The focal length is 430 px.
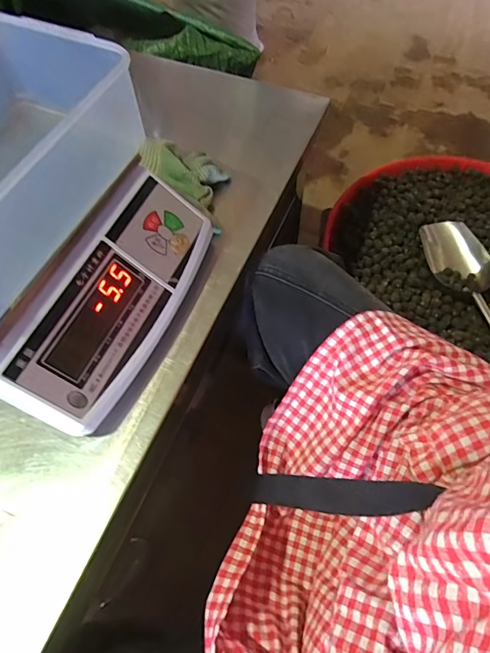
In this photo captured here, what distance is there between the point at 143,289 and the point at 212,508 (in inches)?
23.92

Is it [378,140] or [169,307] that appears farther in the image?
[378,140]

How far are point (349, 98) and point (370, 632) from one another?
1.690 metres

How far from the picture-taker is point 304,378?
487mm

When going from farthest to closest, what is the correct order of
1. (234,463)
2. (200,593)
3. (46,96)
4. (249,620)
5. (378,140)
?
(378,140) → (234,463) → (200,593) → (46,96) → (249,620)

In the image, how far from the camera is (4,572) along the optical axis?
382 millimetres

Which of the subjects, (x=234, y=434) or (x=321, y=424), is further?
(x=234, y=434)

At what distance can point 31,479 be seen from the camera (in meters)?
0.417

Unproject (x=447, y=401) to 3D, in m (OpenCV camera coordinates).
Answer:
(0.200, 0.074, 0.421)

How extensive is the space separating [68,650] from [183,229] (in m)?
0.416

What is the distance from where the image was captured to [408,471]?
0.361m

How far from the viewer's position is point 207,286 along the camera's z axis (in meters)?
0.491

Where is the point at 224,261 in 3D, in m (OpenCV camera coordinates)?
(-0.024, -0.078, 0.508)

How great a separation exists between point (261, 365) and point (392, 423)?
0.579 ft

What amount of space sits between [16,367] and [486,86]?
1872mm

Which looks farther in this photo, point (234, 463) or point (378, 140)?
point (378, 140)

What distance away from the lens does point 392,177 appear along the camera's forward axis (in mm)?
906

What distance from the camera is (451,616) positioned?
0.209 m

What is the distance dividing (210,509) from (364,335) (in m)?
0.589

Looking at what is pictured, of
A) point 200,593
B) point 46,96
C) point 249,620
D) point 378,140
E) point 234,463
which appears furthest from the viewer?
point 378,140

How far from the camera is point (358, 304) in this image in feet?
1.583

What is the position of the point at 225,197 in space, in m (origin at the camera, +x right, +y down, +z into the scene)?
(-0.026, -0.169, 0.555)

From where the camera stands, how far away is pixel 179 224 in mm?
468
